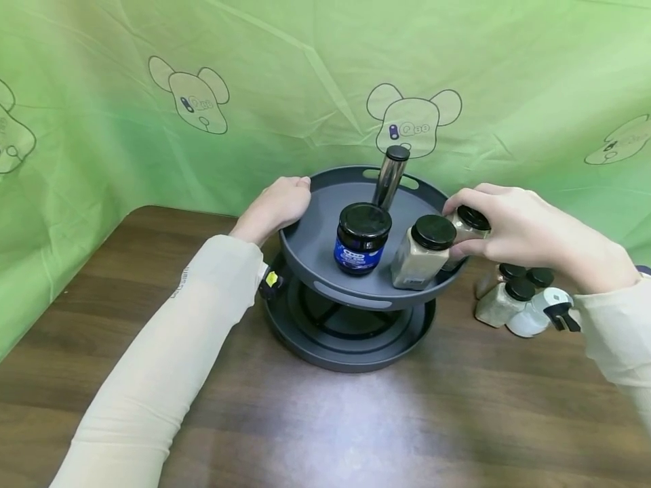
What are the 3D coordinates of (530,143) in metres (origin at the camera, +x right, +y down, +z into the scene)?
(0.278, -0.152, 0.411)

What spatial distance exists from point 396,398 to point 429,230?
1.049 feet

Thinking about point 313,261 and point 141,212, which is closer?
point 313,261

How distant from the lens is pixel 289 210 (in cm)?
36.7

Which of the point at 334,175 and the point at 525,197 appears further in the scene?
the point at 334,175

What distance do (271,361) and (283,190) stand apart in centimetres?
30.1

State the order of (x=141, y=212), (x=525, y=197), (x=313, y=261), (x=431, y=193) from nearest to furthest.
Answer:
(x=525, y=197) < (x=313, y=261) < (x=431, y=193) < (x=141, y=212)

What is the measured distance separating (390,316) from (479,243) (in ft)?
0.928

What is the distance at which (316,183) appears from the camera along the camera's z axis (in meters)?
0.482

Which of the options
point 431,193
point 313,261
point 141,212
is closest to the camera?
point 313,261

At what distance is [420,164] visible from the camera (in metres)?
0.477

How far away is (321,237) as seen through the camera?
0.423 m

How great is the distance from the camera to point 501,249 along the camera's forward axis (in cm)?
29.0

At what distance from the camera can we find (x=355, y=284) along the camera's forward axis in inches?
14.88

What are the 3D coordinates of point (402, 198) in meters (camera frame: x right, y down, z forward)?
(0.117, -0.078, 0.471)

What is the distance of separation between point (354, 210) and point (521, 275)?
1.184 feet

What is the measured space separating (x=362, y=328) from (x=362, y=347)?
1.36 inches

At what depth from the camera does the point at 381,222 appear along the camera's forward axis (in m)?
0.328

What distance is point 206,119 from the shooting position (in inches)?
19.57

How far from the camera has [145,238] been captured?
24.60 inches

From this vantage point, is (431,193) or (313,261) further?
(431,193)

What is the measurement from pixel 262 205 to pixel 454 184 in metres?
0.307

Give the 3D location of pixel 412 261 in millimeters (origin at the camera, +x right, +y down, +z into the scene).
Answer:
(92, 21, 328)
